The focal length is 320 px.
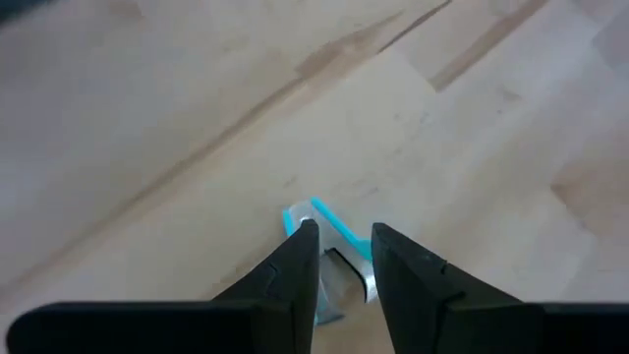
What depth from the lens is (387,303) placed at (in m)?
0.09

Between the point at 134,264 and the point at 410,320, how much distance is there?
14.5cm

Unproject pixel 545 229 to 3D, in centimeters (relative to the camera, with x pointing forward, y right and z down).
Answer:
(22.3, 16.2, 3.5)

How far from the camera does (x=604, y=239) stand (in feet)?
0.76

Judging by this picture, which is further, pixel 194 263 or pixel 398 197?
pixel 398 197

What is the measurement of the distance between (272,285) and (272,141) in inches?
5.40

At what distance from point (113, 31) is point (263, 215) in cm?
14.0

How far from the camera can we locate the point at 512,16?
260 mm

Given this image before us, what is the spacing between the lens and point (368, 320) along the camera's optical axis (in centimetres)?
18.1

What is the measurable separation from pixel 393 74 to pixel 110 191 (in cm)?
19.0

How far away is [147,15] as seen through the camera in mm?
192

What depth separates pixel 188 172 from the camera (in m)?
0.18

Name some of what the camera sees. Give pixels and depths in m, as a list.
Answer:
- remover (329, 213): 0.173 m

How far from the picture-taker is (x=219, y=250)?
172 mm

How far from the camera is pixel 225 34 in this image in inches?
7.90

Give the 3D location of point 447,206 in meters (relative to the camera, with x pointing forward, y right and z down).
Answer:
(0.209, 0.086, 0.017)

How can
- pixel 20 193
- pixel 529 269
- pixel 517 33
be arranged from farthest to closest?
pixel 517 33 → pixel 529 269 → pixel 20 193

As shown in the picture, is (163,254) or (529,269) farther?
(529,269)
